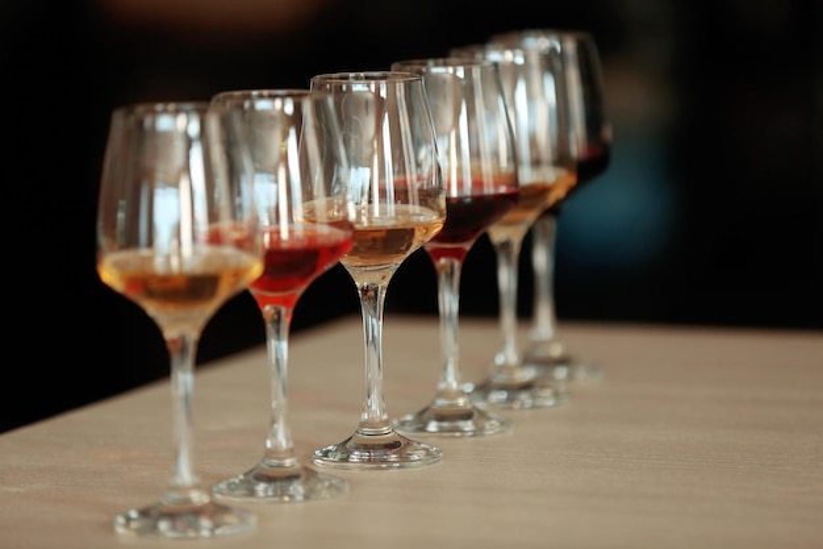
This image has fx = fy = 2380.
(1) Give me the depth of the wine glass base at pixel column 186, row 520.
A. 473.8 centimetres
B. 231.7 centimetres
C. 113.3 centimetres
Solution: C
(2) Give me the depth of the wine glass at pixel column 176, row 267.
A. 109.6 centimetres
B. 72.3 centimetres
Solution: A
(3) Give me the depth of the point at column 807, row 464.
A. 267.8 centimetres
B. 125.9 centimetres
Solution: B
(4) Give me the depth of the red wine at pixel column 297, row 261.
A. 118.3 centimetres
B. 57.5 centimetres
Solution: A
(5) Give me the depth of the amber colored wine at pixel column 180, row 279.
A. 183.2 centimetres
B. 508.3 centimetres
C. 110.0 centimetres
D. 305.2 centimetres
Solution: C
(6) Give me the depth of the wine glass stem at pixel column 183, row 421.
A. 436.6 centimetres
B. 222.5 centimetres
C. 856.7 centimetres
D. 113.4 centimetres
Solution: D
